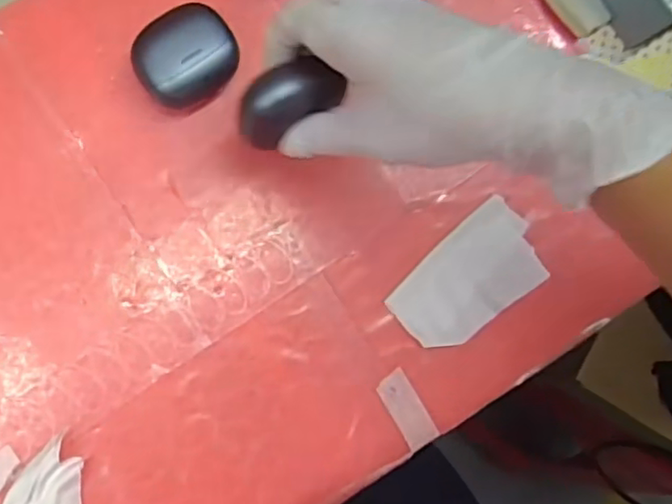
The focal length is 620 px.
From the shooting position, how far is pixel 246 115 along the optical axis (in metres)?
0.31

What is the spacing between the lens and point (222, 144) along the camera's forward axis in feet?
1.21

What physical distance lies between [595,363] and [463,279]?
1.091ft

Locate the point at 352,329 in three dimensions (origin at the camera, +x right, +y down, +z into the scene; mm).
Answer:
(7, 45, 374)

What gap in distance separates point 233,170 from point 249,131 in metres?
0.06

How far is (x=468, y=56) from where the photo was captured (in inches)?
10.00

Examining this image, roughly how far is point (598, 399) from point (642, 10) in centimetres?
38.4

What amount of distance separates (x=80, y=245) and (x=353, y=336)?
168mm

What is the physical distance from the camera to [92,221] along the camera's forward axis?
1.117 ft

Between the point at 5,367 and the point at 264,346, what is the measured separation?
149mm

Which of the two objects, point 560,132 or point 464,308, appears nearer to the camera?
point 560,132

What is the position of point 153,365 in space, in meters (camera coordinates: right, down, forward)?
(-0.106, 0.065, 0.345)

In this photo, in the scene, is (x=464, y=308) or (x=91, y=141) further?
(x=464, y=308)

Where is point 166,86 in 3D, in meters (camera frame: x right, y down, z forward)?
(-0.097, -0.094, 0.341)

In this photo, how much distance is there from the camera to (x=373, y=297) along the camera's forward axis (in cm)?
37.8

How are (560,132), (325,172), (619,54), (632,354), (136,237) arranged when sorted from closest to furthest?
(560,132) < (136,237) < (325,172) < (619,54) < (632,354)

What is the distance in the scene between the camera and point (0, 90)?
33.5cm

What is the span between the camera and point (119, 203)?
0.35m

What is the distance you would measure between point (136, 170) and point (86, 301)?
0.08m

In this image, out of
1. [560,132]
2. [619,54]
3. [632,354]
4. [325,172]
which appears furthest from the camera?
[632,354]

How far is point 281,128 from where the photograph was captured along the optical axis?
310mm

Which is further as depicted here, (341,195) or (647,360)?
(647,360)

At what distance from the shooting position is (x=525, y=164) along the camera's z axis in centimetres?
26.5
